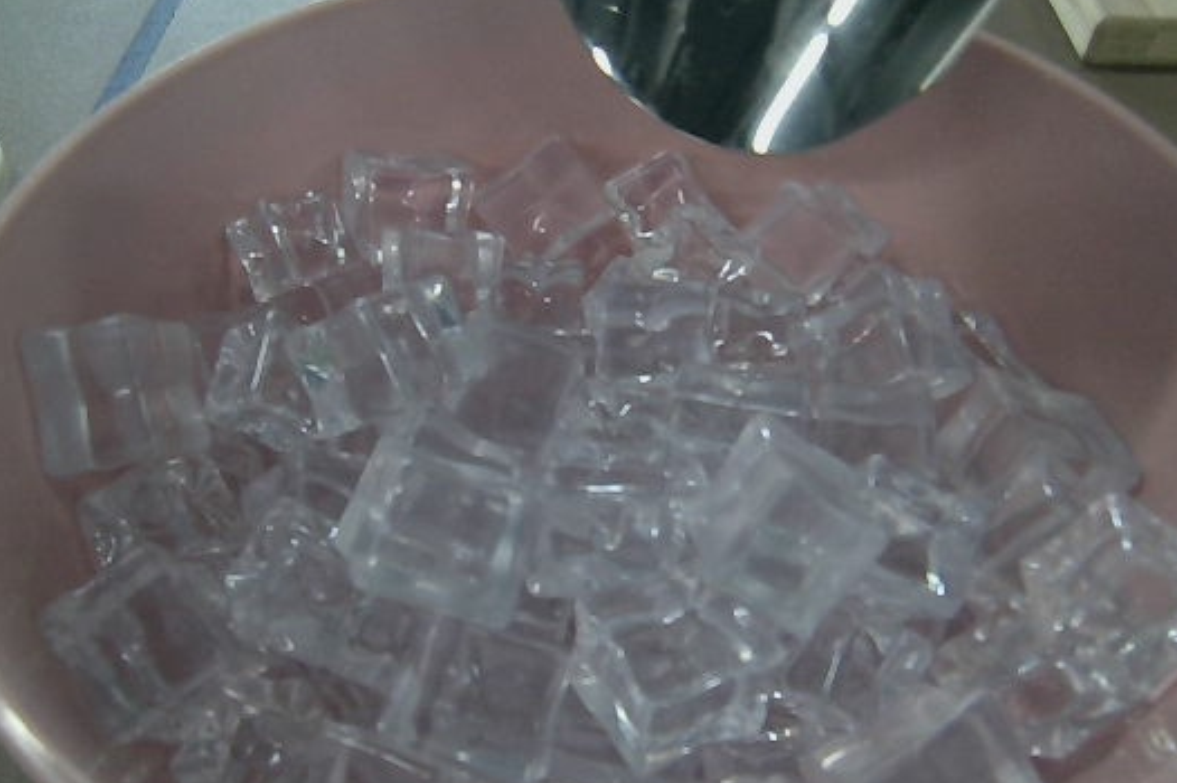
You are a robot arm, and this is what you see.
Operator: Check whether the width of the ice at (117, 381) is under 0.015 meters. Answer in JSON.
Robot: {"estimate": false}
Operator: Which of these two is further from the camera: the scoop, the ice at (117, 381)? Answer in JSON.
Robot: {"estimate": "ice"}
